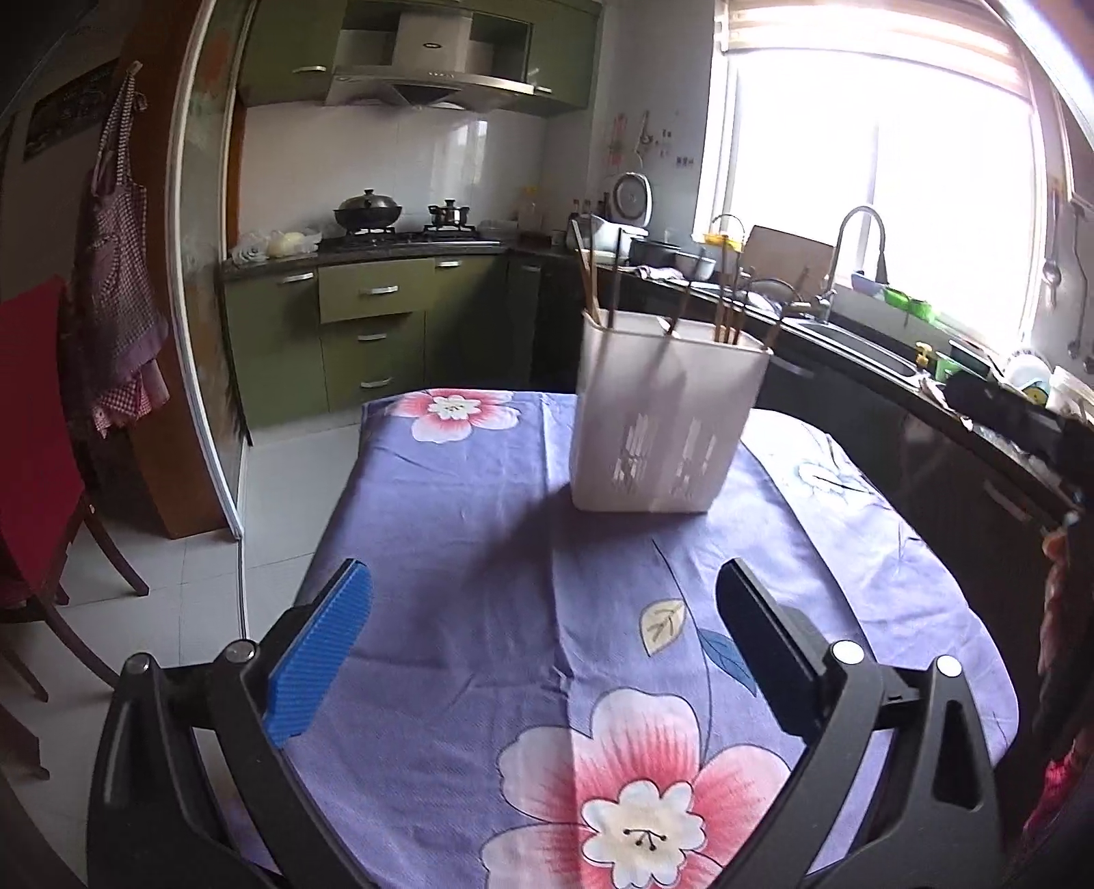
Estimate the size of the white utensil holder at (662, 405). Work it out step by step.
True span ≈ 16.2 cm
Edge pixels: (659, 512), (678, 322)
Apparent span = sqrt((678 - 659)^2 + (512 - 322)^2) = 191 px
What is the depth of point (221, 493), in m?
1.019
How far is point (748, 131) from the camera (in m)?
1.289
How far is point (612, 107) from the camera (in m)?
1.663
